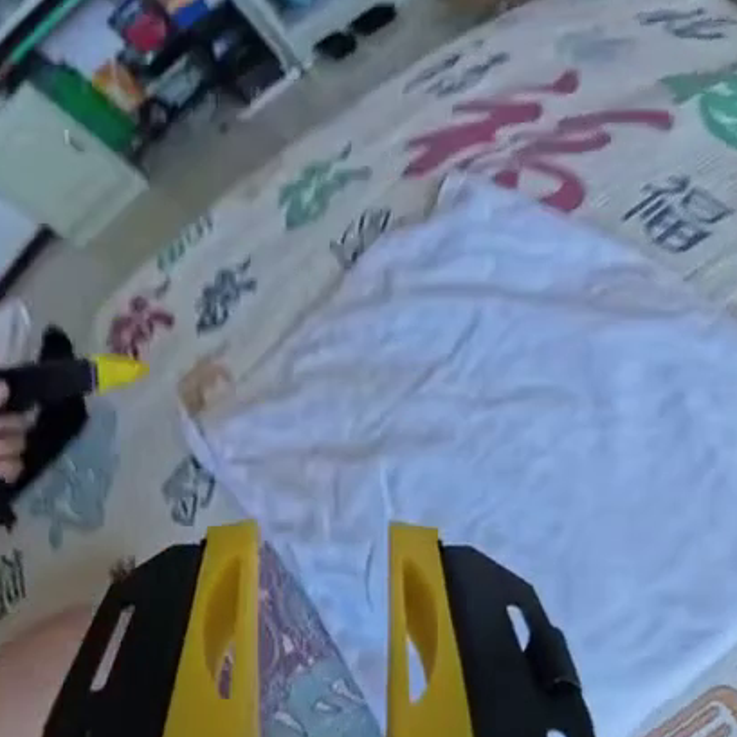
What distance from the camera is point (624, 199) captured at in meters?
0.335

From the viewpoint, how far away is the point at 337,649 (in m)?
0.250

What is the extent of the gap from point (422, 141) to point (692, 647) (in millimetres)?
449

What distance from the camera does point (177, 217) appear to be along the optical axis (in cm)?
162.3

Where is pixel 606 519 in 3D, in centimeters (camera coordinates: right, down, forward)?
(12.0, 6.8, 23.0)

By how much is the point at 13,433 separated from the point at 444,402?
0.314 metres

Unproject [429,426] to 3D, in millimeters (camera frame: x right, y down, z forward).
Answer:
(36, 33, 300)

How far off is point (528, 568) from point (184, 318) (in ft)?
1.291

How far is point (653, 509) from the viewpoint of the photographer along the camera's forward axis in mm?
223

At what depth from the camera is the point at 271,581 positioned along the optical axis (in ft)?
0.952

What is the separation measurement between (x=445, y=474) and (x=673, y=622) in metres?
0.143

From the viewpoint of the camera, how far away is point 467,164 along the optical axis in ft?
1.381

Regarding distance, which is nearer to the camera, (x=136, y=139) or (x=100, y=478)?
(x=100, y=478)

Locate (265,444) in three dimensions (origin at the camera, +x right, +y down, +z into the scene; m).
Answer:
(-0.072, 0.051, 0.347)

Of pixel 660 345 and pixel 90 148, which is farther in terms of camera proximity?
pixel 90 148

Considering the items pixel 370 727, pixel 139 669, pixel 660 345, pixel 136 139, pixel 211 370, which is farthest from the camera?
pixel 136 139

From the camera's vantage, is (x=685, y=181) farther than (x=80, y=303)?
No

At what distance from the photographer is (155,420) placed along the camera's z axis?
0.424 m

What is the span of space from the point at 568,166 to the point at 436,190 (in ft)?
0.344

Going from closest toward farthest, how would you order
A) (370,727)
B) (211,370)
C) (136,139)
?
(370,727), (211,370), (136,139)

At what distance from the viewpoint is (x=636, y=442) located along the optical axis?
0.245 m

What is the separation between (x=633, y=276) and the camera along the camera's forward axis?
0.981ft

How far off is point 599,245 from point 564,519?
0.185m
